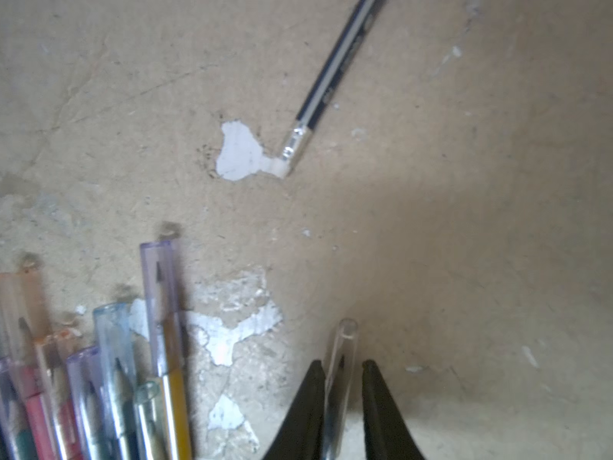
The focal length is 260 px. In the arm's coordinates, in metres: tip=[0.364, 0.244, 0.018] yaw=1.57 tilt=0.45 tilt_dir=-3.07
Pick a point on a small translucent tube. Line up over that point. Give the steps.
Small translucent tube: at (110, 315)
Where the gripper would land: (343, 372)
Offset right in the picture ~ -0.089 m
Offset up in the picture ~ 0.020 m
Picture right, in the arm's axes = (cos(yaw), sin(yaw)) = (cos(1.57), sin(1.57)) = (0.001, 1.000)
Picture up, in the arm's axes = (-sin(yaw), cos(yaw)) = (-1.000, 0.001)
Move = offset right * picture right + offset up * picture up = -0.089 * (0.001, 1.000) + 0.020 * (-1.000, 0.001) = (-0.020, -0.089) m
Goal = tip + move = (0.364, 0.244) + (-0.020, -0.089) = (0.344, 0.155) m
Length of the move = sqrt((-0.020)**2 + (-0.089)**2) = 0.091 m
Lined up before the move (within 0.02 m)? 0.091 >= 0.02, so no
